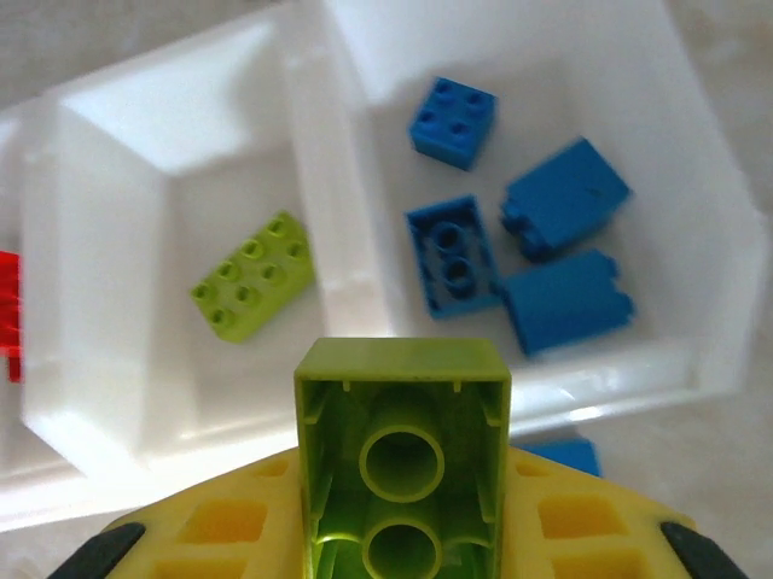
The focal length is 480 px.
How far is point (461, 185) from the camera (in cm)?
23.3
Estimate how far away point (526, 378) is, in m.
0.171
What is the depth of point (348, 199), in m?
0.161
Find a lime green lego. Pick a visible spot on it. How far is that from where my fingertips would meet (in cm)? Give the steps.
Where the fingertips would meet: at (389, 474), depth: about 9.3 cm
Lime green lego: at (404, 416), depth: about 7.3 cm
Ahead = object depth - fingertip depth = 7.3 - 9.3 = -2.0 cm
Right of the fingertips: about 0.2 cm
Down from the fingertips: about -1.7 cm
Straight-line distance = sqrt(ahead^2 + right^2 + down^2) = sqrt((-2.0)^2 + 0.2^2 + (-1.7)^2) = 2.6 cm
